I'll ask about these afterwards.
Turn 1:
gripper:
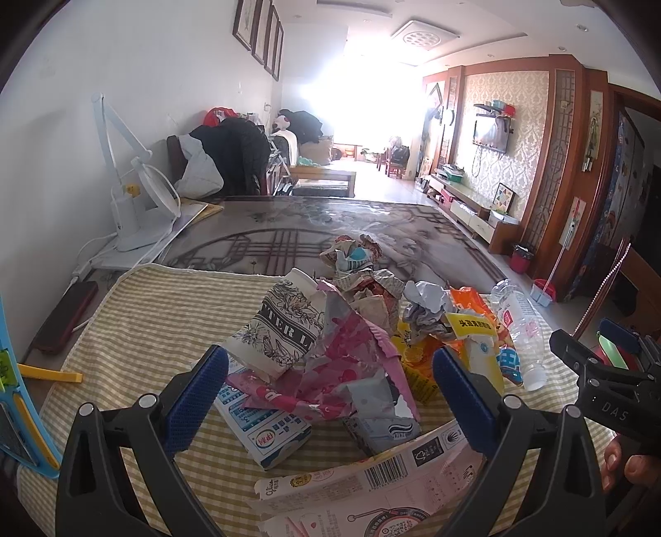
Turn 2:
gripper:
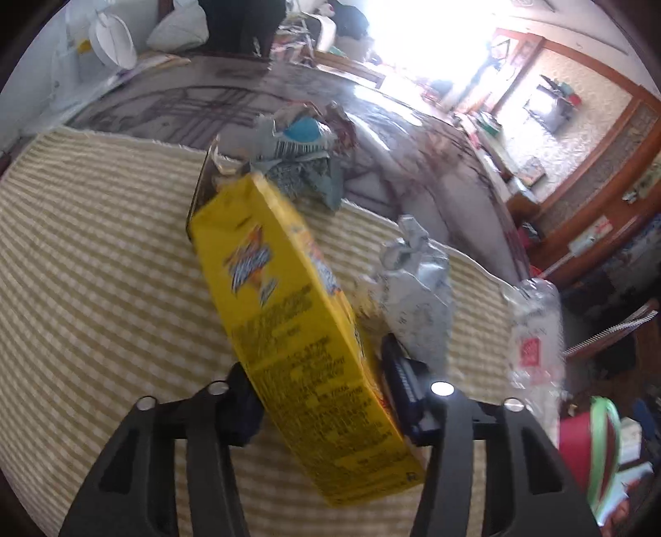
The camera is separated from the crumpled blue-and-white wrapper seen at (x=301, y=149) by 14.9 cm.
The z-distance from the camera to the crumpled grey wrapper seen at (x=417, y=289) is 11.1 cm.
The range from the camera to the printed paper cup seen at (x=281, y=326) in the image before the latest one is 15.5 cm.
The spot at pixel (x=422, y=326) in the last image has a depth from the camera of 10.8 cm.
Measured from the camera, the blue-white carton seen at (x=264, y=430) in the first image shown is 13.7 cm away.
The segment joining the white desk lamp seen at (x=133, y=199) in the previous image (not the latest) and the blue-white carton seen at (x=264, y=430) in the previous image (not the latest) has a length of 54.4 cm.
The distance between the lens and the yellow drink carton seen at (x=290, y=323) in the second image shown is 8.1 cm.
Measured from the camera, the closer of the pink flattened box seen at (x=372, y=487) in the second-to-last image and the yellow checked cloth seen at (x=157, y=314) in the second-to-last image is the pink flattened box.
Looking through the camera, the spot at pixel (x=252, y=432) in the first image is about 13.4 cm away.
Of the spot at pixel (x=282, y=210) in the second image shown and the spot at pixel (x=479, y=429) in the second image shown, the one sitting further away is the spot at pixel (x=282, y=210) in the second image shown.
